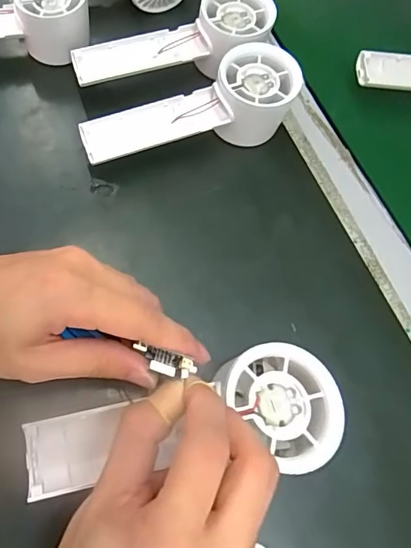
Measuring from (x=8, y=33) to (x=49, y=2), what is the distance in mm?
41

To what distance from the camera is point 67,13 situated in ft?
0.952

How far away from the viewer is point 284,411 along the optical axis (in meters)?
0.258

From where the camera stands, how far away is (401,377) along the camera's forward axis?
321 mm

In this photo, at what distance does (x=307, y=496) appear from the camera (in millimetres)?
296

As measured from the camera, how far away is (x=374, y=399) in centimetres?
31.4

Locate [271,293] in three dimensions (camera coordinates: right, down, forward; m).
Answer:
(0.041, 0.009, 0.316)

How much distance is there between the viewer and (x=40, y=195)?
31.0cm

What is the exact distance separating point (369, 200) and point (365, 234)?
0.085ft

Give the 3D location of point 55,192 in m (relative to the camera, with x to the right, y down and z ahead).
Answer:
(-0.110, -0.060, 0.312)

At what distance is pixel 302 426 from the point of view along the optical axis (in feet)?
0.832

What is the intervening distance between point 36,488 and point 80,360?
0.222ft

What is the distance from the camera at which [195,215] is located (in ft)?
1.048

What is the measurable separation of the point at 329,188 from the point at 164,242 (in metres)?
0.136

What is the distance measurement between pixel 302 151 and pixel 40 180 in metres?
0.205

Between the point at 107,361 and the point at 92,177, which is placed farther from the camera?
the point at 92,177

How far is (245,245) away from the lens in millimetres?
319

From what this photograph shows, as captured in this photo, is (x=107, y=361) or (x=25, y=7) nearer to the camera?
(x=107, y=361)

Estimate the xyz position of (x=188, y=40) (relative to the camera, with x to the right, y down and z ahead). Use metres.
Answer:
(-0.012, -0.184, 0.327)

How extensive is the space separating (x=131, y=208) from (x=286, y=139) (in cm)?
13.8

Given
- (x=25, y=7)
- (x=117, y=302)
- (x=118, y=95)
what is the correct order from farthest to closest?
(x=118, y=95)
(x=25, y=7)
(x=117, y=302)

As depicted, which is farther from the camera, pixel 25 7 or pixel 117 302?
pixel 25 7

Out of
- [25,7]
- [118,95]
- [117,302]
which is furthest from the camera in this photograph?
[118,95]
